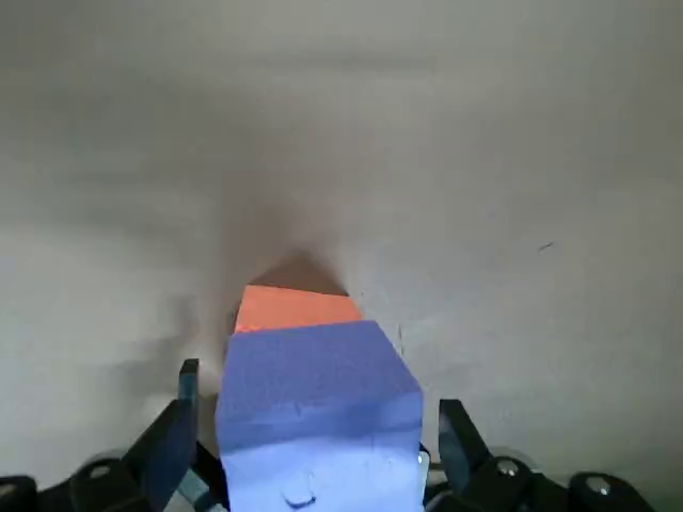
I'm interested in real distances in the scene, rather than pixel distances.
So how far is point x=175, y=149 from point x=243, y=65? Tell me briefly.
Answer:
About 2.1 inches, straight-line.
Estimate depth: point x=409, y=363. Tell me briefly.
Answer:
Approximately 9.9 inches.
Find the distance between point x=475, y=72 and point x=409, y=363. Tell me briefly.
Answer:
approx 6.7 inches
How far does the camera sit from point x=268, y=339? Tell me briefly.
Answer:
About 6.0 inches from the camera.
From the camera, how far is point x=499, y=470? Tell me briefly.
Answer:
I'd say 3.7 inches.
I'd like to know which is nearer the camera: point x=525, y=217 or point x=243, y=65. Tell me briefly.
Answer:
Point x=243, y=65, I think.
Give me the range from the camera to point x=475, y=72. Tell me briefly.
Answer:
8.7 inches.
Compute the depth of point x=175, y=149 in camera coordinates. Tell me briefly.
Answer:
8.1 inches or so.
